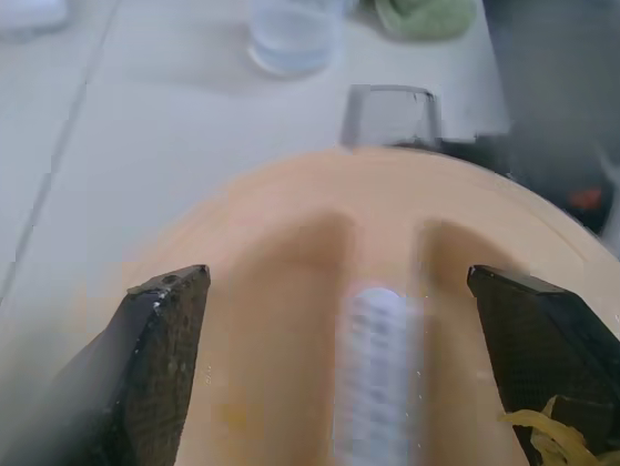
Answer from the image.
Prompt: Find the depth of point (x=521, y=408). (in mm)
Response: 77

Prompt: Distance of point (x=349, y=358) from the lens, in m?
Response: 0.098

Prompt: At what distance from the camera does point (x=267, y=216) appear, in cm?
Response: 13.1

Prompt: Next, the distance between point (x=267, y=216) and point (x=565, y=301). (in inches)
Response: 3.2

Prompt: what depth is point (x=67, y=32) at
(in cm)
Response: 40.4

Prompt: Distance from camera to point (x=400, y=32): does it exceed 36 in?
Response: no

